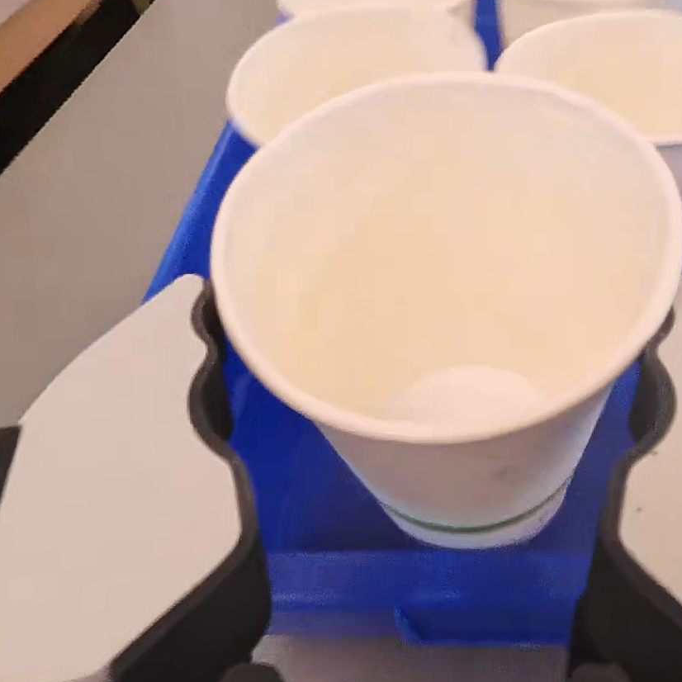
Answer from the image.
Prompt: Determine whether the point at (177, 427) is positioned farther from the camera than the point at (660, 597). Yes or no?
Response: yes

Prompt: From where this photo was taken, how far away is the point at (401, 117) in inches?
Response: 6.0 inches

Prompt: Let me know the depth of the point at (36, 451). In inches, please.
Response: 3.5 inches

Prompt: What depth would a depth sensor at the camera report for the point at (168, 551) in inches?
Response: 3.0 inches

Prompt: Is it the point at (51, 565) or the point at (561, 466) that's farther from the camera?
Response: the point at (561, 466)

